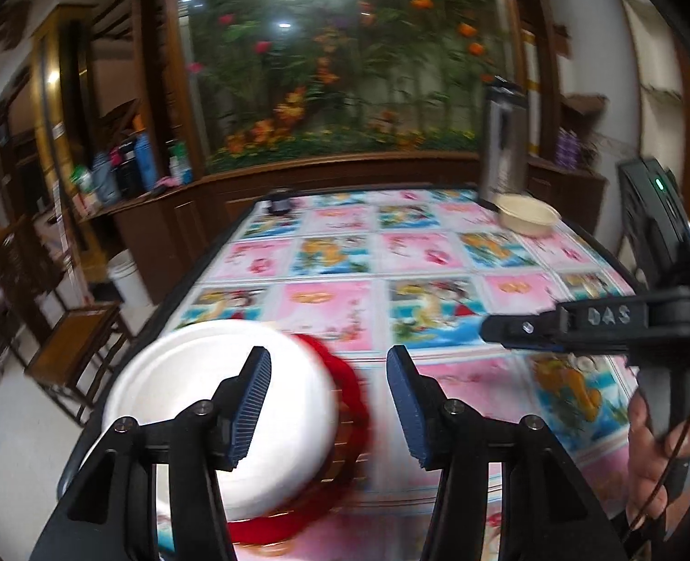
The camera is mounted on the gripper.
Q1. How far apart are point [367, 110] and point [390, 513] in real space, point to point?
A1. 1495 millimeters

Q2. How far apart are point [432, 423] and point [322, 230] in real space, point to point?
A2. 507 millimeters

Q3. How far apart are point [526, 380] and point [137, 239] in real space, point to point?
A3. 1850 millimeters

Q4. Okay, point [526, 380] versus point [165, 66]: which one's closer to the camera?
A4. point [526, 380]

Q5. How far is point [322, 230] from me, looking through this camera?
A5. 555 millimeters

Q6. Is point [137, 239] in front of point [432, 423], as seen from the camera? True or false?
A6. false

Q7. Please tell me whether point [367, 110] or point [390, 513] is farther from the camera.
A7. point [367, 110]

